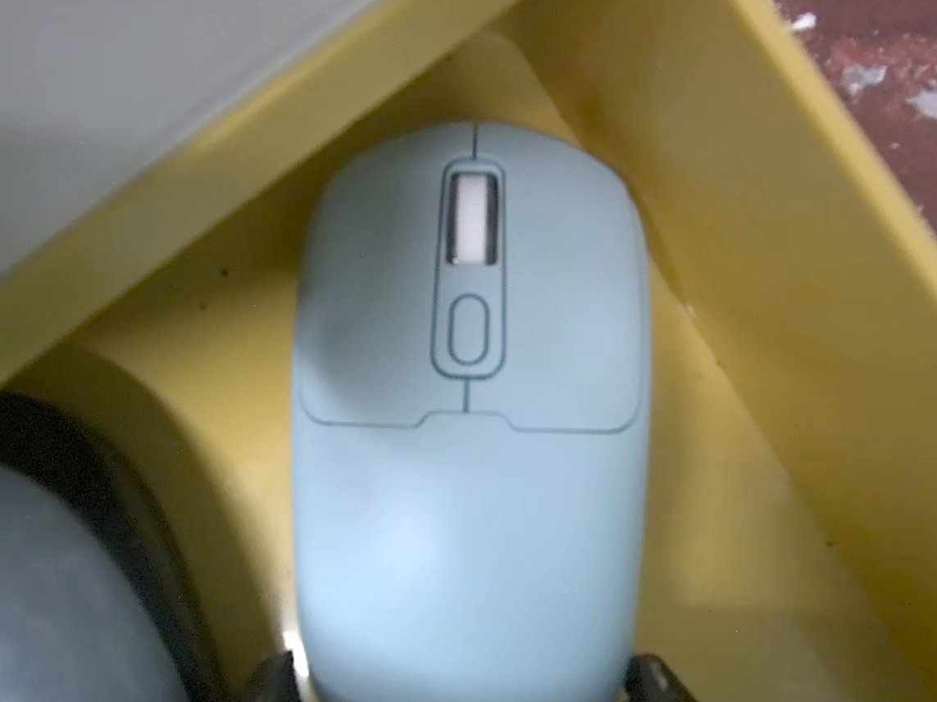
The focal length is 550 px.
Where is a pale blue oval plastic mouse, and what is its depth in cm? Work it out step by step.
Position in the image: (475, 323)
Edges: (293, 461), (647, 461)
Size in pixels = 647 - 293 = 354 px
True size ≈ 5.2 cm
Depth = focal length · true size / size in pixels = 550 · 5.2 / 354 = 8.1 cm
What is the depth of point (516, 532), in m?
0.075
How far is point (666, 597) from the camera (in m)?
0.111
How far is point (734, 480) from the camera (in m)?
0.113
